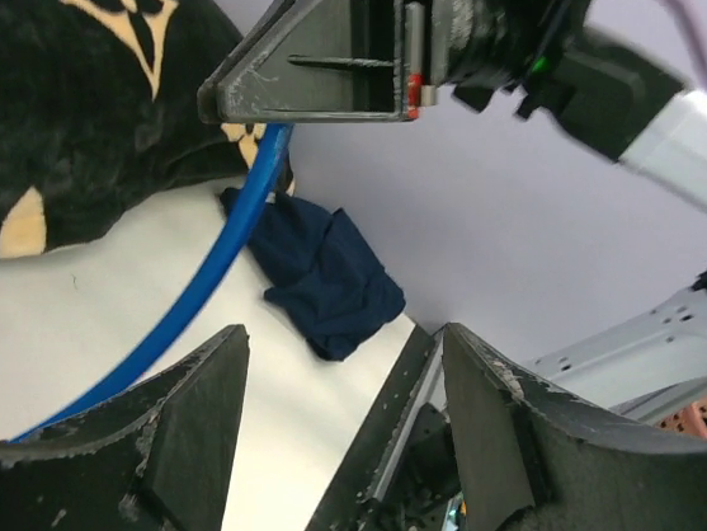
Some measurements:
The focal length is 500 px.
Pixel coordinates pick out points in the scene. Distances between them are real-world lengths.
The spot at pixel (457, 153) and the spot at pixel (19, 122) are 0.54 m apart.
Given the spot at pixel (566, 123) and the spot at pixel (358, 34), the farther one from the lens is the spot at pixel (566, 123).
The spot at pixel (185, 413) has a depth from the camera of 0.09 m.
